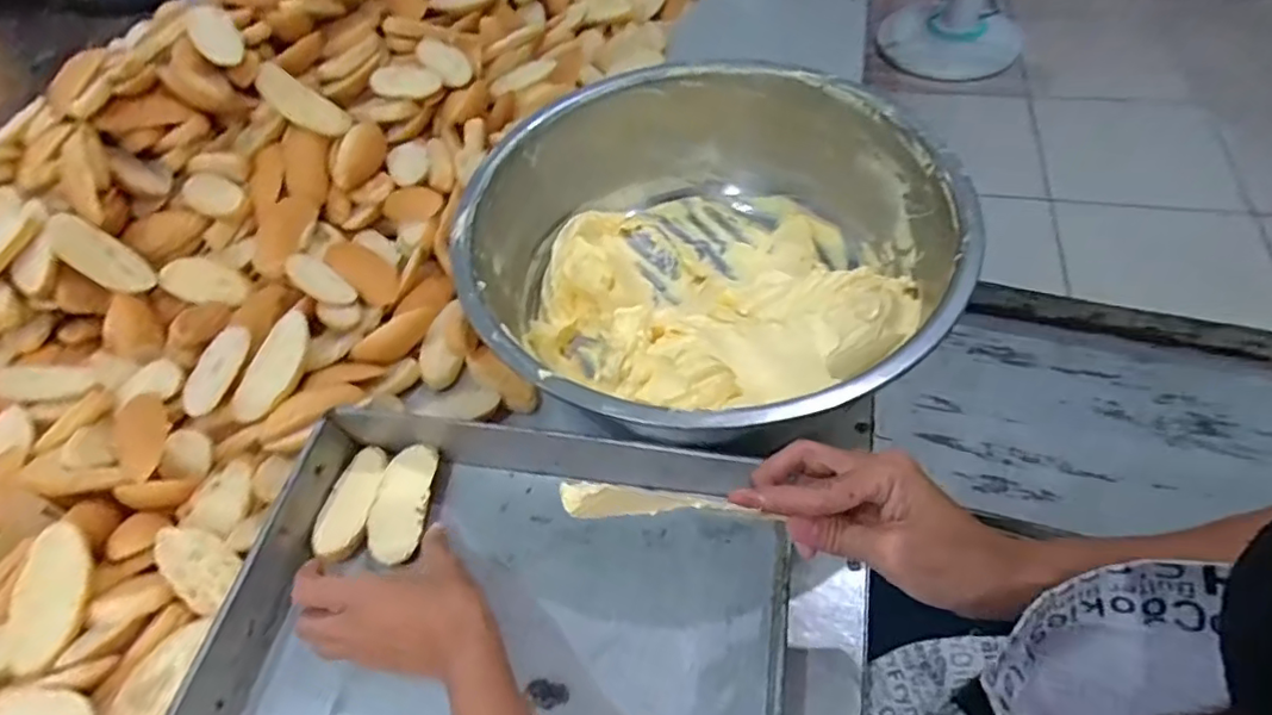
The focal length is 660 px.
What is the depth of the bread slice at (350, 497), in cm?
51.9
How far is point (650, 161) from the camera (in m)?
0.50
